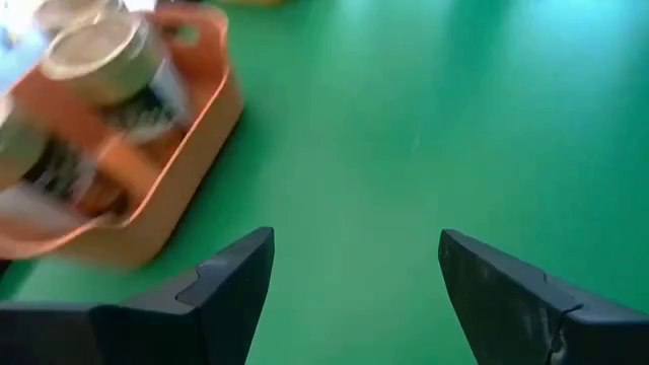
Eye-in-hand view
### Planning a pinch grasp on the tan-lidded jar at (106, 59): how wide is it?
Around 5.9 cm.

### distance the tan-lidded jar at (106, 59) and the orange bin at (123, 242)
Around 10.9 cm.

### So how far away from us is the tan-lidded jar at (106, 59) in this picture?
Around 17.8 cm.

